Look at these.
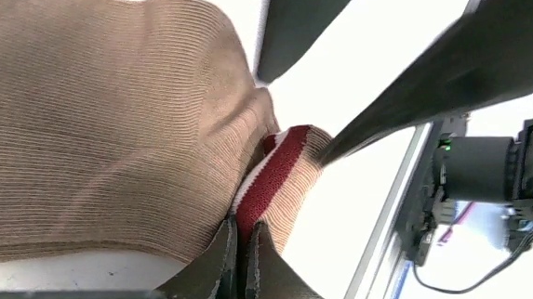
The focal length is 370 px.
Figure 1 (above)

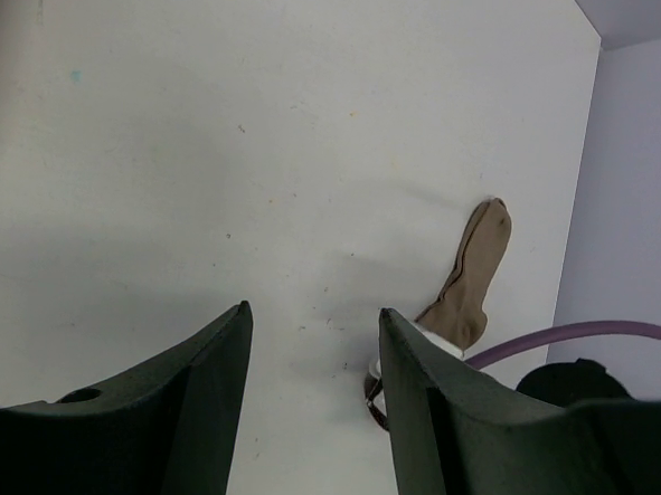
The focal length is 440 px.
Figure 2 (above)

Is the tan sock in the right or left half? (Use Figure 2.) right
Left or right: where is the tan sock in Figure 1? left
